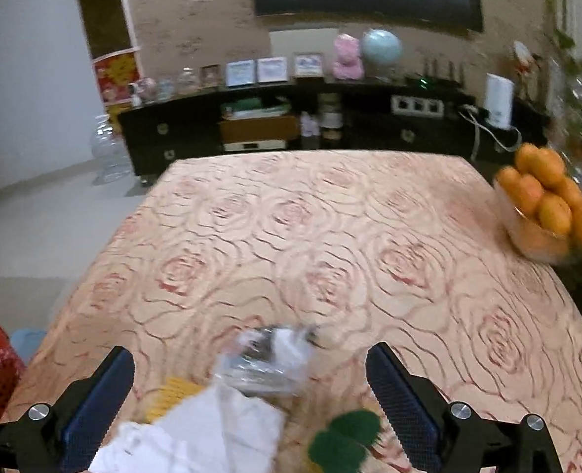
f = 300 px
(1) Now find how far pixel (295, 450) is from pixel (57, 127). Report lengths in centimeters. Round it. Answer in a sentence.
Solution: The segment joining pixel (57, 127) and pixel (295, 450) has a length of 254 cm.
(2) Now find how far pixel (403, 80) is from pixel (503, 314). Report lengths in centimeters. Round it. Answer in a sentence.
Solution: The segment joining pixel (503, 314) and pixel (403, 80) has a length of 129 cm.
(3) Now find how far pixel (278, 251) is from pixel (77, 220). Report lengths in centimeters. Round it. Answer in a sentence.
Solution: The segment joining pixel (77, 220) and pixel (278, 251) has a length of 146 cm.
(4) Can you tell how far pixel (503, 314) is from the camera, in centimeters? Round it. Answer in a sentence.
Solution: Relative to the camera, pixel (503, 314) sits at a depth of 26 cm.
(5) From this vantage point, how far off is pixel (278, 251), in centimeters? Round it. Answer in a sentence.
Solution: The camera sees pixel (278, 251) at a depth of 36 cm.
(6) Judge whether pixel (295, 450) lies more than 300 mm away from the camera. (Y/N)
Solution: N.
